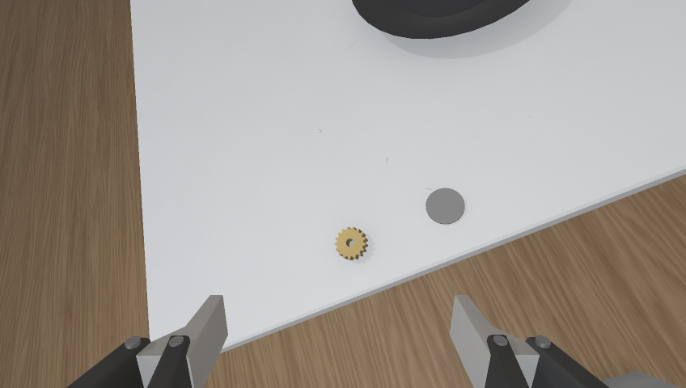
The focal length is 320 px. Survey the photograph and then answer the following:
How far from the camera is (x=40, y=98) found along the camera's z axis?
80.70 inches

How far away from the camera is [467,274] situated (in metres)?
0.91

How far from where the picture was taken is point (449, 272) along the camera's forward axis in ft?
3.05

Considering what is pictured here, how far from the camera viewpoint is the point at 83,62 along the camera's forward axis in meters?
2.01

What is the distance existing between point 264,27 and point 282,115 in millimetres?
118

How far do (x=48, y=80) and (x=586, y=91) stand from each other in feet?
9.53

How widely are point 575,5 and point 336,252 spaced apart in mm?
248

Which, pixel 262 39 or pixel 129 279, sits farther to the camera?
pixel 129 279

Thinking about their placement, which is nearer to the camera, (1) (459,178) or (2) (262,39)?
(1) (459,178)

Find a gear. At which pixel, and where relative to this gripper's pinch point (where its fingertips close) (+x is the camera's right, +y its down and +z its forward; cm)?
(347, 239), offset (0.5, -2.3, 7.8)

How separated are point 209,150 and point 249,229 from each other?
0.318 ft

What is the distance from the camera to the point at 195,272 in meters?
0.26

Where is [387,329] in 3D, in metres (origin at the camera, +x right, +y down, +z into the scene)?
(0.131, 0.403, 0.937)

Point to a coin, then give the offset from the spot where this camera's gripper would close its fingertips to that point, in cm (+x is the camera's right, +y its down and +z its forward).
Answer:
(445, 206), offset (7.0, -4.7, 6.9)

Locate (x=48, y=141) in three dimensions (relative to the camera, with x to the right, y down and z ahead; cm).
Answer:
(-173.3, -31.2, 186.0)

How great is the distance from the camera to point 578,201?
7.42 inches

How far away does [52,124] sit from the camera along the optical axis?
1.91 m

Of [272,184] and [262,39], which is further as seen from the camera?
[262,39]

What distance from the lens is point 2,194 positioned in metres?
1.84
